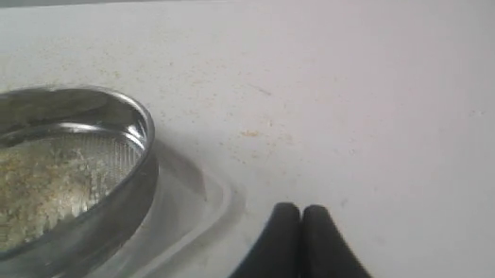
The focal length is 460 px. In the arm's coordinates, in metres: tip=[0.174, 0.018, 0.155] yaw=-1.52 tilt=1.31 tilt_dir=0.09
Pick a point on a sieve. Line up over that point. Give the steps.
Sieve: pixel (76, 172)
Going straight down, the gripper lands: below the picture
Gap right in the picture ≈ -0.190 m
Gap up in the picture ≈ 0.194 m
Picture right, in the arm's axes = (cos(yaw), sin(yaw)) = (cos(-1.52), sin(-1.52)) = (0.051, -0.999)
Picture up, in the arm's axes = (-sin(yaw), cos(yaw)) = (0.999, 0.051)
Move = gap right × picture right + gap up × picture up = -0.190 × (0.051, -0.999) + 0.194 × (0.999, 0.051) = (0.184, 0.200) m
New position = tip + move = (0.174, 0.018) + (0.184, 0.200) = (0.358, 0.218) m
Distance to move = √(0.184² + 0.200²) = 0.272 m
Already lined up (within 0.02 m)? 0.272 ≥ 0.02, so no
